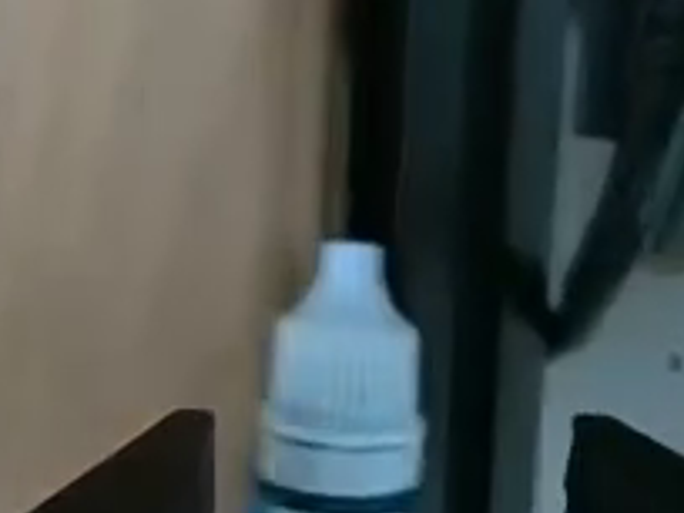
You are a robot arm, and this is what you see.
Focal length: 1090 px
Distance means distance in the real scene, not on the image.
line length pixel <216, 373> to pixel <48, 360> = 2 cm.
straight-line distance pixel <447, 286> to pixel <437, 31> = 3 cm.
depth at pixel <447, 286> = 13 cm.
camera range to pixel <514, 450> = 13 cm.
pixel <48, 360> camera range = 12 cm.
